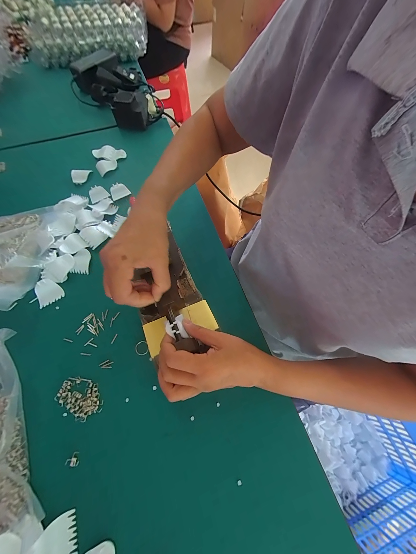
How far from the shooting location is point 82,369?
0.988 ft

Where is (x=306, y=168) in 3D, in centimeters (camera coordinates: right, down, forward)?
(9.5, -10.5, 19.8)

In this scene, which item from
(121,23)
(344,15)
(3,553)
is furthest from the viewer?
(121,23)

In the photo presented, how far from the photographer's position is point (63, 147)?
0.513m

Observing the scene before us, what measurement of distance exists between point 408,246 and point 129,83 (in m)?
0.741

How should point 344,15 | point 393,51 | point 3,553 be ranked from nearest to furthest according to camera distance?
point 393,51
point 344,15
point 3,553

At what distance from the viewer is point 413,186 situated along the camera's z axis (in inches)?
5.27

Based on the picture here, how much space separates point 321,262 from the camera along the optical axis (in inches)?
8.34

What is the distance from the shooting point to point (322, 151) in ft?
0.610

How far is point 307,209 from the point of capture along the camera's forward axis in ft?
0.666

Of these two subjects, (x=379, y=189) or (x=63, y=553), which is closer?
(x=379, y=189)

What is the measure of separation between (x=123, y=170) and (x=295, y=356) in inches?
21.36

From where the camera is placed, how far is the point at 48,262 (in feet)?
1.139

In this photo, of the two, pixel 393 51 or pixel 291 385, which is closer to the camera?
pixel 393 51

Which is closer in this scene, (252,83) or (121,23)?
(252,83)

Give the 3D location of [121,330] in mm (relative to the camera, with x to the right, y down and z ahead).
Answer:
(-138, 87, 322)

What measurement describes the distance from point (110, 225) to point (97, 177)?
0.150 meters

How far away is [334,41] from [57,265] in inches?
17.54

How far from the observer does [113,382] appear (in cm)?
29.4

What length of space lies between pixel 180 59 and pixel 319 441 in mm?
2033

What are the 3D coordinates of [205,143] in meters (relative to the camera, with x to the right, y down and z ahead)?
(-0.005, -0.202, 0.311)

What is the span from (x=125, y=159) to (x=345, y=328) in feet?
1.757

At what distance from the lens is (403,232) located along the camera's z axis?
153 mm
